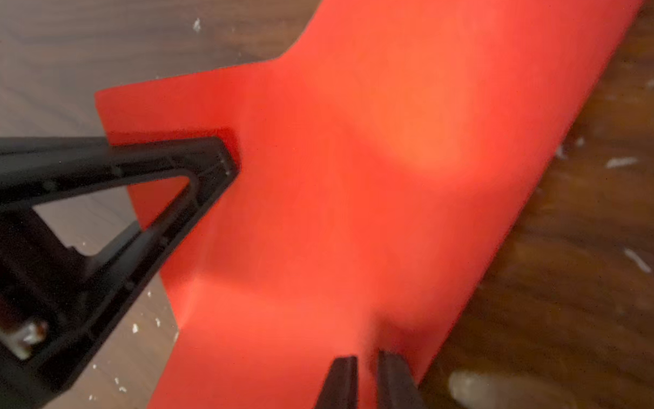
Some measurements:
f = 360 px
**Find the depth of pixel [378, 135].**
Maybe 0.09 m.

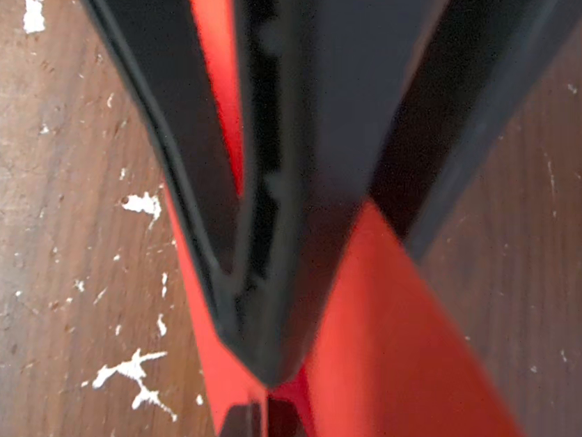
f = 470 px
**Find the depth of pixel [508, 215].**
Maybe 0.22 m.

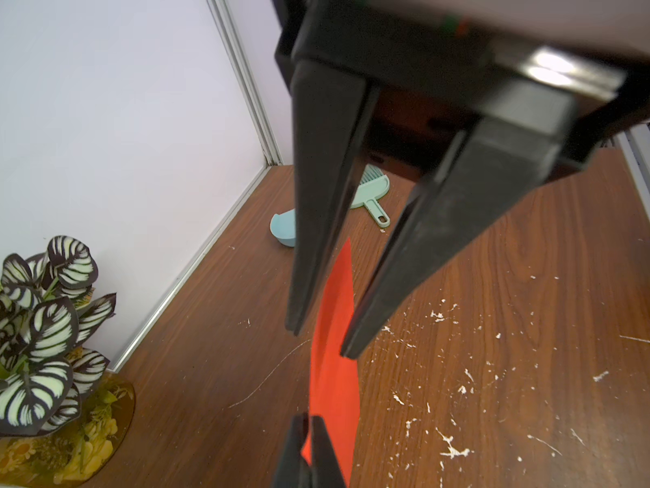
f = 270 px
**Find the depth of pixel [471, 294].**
Maybe 0.38 m.

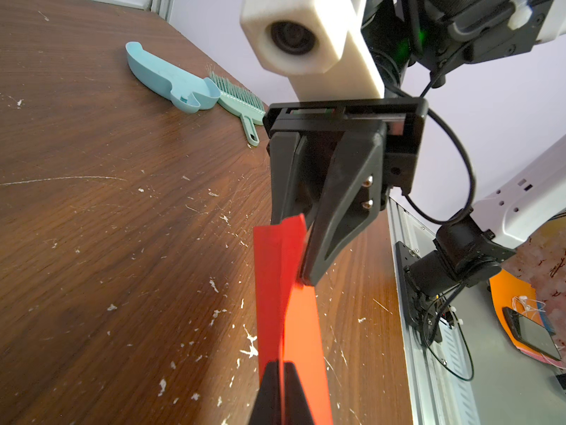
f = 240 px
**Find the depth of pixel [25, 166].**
Maybe 0.19 m.

